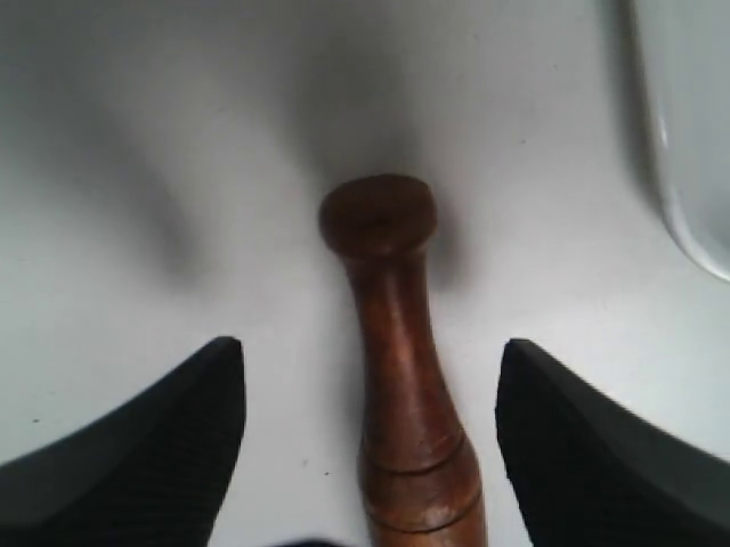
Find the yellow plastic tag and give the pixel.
This image doesn't seem to have a yellow plastic tag in it.
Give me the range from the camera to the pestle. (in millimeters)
123 mm
